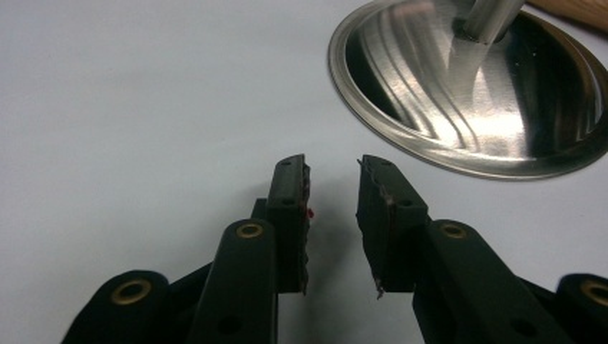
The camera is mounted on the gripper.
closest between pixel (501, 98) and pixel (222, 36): pixel (501, 98)
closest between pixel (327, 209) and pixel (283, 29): pixel (327, 209)
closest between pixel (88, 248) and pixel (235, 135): pixel (88, 248)
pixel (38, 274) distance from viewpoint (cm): 10.5
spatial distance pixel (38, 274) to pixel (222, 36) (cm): 14.2
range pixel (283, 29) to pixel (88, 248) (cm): 14.9
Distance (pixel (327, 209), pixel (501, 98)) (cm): 10.4
